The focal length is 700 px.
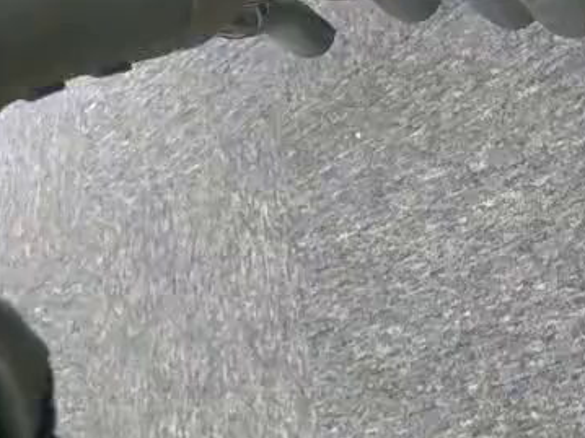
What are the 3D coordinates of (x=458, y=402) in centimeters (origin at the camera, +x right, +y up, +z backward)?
(15.2, -16.9, -61.9)

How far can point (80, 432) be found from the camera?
3.578 feet

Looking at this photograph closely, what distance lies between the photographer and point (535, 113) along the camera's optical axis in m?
0.626

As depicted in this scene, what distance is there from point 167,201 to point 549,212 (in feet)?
2.010

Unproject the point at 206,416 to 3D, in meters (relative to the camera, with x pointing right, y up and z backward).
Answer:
(-0.103, -0.244, -0.886)

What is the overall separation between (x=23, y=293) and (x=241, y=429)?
2.168ft

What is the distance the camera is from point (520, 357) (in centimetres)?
58.2

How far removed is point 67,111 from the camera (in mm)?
1371

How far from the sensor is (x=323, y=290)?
78.1cm

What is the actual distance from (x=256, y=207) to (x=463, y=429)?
1.335 feet

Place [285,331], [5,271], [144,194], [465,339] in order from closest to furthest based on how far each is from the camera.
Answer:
[465,339] → [285,331] → [144,194] → [5,271]

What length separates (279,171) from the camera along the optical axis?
0.884 m

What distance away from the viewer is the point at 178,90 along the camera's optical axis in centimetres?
110.4

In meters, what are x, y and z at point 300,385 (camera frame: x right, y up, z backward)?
(0.011, -0.184, -0.776)

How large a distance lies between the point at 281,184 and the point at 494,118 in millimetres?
304

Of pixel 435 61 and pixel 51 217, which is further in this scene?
pixel 51 217

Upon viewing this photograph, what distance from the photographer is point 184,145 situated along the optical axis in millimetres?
1053

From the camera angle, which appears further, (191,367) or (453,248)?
(191,367)

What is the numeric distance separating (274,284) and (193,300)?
15.7 cm

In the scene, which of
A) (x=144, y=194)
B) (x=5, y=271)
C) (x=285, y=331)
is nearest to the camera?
(x=285, y=331)

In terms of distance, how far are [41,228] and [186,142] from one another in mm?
427

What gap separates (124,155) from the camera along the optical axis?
1.178m
